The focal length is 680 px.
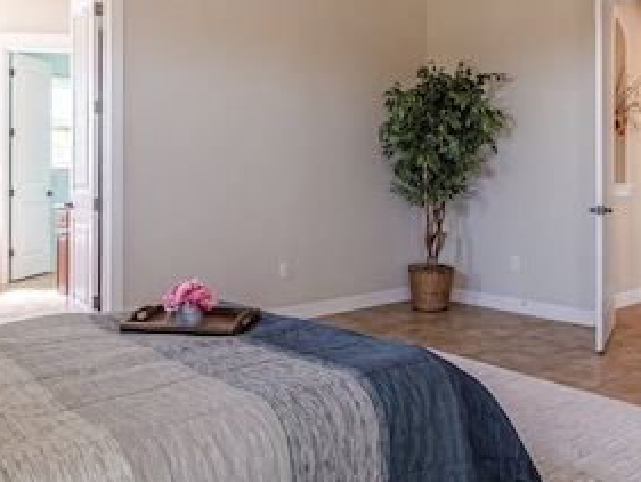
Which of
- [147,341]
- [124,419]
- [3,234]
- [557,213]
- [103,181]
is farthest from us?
[3,234]

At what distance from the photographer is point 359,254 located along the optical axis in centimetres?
553

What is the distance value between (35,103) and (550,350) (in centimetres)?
551

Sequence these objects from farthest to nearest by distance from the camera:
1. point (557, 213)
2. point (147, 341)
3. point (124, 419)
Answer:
point (557, 213)
point (147, 341)
point (124, 419)

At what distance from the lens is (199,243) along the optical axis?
4.62 meters

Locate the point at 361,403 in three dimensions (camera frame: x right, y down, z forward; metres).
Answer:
(0.11, 0.40, 1.73)

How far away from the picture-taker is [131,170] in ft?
14.0

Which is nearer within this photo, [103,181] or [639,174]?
[103,181]

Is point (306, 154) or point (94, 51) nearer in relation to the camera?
point (94, 51)

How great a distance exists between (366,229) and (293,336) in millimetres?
3380

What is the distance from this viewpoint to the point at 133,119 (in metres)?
4.25

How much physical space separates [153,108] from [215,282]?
122 cm

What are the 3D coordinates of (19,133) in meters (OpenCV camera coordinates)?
(-2.92, -1.07, 6.81)

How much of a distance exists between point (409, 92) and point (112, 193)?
2.37 metres

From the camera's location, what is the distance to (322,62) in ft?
16.9

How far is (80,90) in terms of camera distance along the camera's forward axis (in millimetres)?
4505

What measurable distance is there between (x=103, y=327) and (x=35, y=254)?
5127 millimetres

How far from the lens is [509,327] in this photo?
4.87 metres

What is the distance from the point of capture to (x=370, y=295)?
5626 mm

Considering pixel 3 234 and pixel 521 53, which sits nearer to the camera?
pixel 521 53

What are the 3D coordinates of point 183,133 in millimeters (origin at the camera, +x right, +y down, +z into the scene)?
(-886, -716, 4484)

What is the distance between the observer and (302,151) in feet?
16.8

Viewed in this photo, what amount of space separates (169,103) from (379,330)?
2095mm
